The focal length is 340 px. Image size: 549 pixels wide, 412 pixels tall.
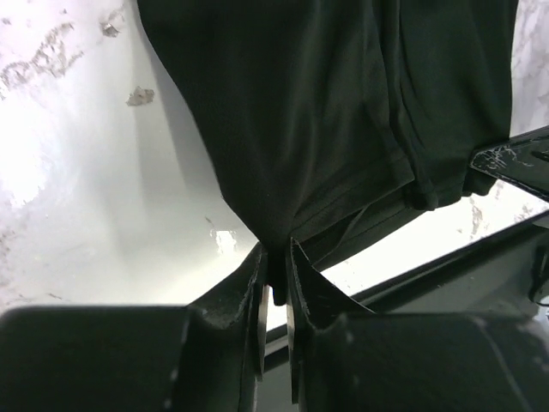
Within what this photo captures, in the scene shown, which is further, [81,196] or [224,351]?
[81,196]

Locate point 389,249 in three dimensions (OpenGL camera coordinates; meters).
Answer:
(0.077, -0.029, -0.234)

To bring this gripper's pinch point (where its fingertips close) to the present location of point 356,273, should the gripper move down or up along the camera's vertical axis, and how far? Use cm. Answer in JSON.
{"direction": "down", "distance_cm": 2.6}

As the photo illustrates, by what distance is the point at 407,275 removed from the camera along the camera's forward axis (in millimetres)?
253

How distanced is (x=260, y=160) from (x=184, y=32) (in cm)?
6.1

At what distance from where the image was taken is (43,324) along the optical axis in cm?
3.3

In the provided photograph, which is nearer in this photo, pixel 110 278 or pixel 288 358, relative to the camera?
pixel 110 278

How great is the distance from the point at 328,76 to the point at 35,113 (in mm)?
128

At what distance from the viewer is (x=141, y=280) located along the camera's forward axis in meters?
0.15

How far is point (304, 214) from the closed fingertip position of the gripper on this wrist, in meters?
0.04

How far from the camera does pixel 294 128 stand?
16.6 cm

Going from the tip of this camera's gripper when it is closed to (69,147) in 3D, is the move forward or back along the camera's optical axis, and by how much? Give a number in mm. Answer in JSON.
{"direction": "back", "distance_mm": 24}

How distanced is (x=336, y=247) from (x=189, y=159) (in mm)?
99

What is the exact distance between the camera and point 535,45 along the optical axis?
244 millimetres

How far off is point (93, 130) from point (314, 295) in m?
0.10

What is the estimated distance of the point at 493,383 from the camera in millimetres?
29

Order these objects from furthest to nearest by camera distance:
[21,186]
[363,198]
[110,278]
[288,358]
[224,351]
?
[288,358] → [363,198] → [110,278] → [21,186] → [224,351]

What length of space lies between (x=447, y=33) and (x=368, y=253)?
0.14 m

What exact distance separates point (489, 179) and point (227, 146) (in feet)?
0.65

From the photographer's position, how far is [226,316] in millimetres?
71

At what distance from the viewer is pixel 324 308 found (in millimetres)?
77

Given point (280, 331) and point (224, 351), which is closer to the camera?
point (224, 351)

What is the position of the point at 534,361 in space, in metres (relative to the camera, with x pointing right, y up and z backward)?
(0.024, -0.014, -0.031)

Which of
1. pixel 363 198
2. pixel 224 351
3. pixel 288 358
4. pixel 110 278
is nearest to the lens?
pixel 224 351

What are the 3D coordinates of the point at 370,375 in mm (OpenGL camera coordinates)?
(9, -16, -31)

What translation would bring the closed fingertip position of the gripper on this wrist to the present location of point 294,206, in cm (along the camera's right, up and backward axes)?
(1.0, 1.9, -2.1)

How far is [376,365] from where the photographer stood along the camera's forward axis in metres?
0.03
